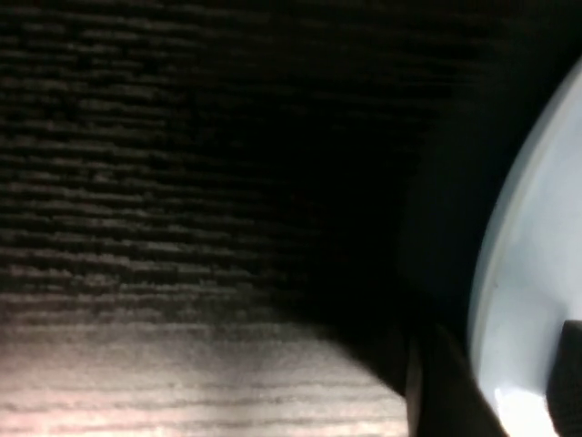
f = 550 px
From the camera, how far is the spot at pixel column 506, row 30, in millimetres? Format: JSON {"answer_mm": 98}
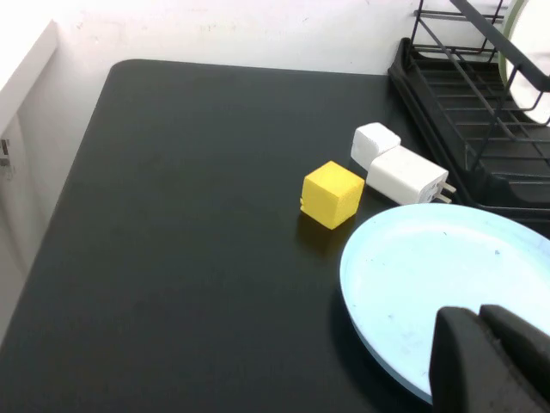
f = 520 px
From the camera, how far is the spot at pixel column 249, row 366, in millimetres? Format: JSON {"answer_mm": 329}
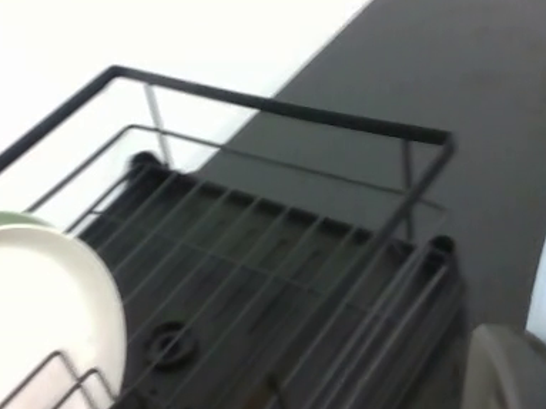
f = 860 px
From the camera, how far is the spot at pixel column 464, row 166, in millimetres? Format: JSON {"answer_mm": 749}
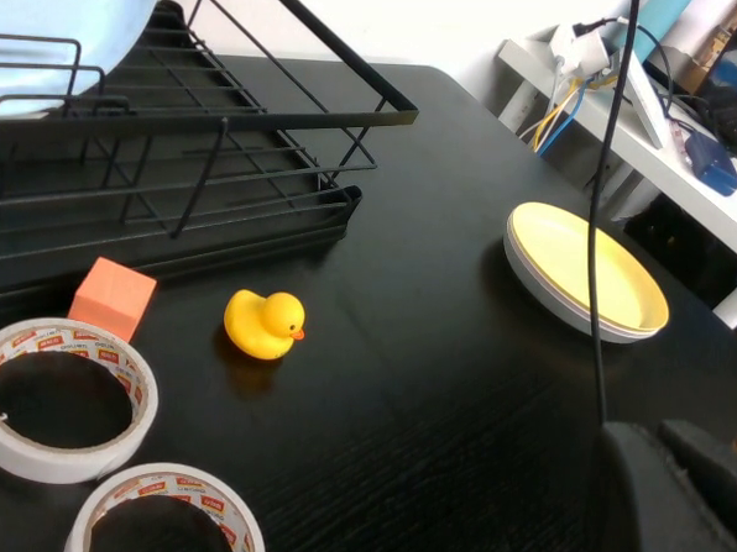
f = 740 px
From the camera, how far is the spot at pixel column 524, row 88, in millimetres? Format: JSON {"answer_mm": 1416}
